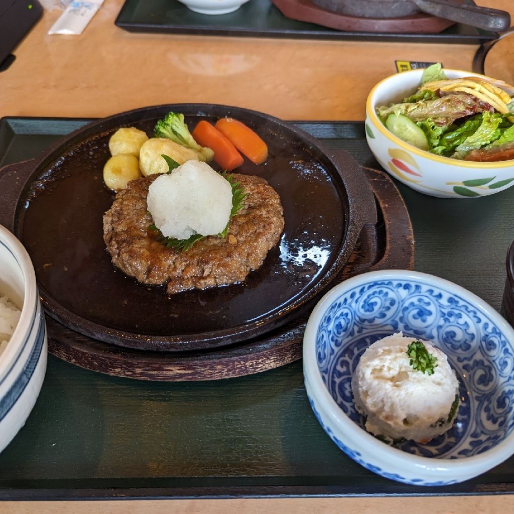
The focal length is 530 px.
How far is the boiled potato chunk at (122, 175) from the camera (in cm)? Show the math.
Edge pixels: (103, 175), (142, 175)
Real size ≈ 2.8 cm
Size in the image = 142 − 103 = 39 px
Distance = focal length × real size / size in the image = 530 × 2.8 / 39 = 38.1 cm
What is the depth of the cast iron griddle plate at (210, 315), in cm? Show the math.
Edge pixels: (13, 222), (374, 222)
Real size ≈ 23.4 cm
Size in the image = 374 − 13 = 361 px
Distance = focal length × real size / size in the image = 530 × 23.4 / 361 = 34.4 cm
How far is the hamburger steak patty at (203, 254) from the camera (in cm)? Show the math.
Edge pixels: (103, 235), (283, 230)
Real size ≈ 11.3 cm
Size in the image = √((283 − 103)² + (235 − 230)²) = 180 px
Distance = focal length × real size / size in the image = 530 × 11.3 / 180 = 33.3 cm
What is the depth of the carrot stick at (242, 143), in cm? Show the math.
Edge pixels: (221, 118), (264, 161)
Real size ≈ 4.6 cm
Size in the image = √((264 − 221)² + (161 − 118)²) = 61 px
Distance = focal length × real size / size in the image = 530 × 4.6 / 61 = 40.0 cm
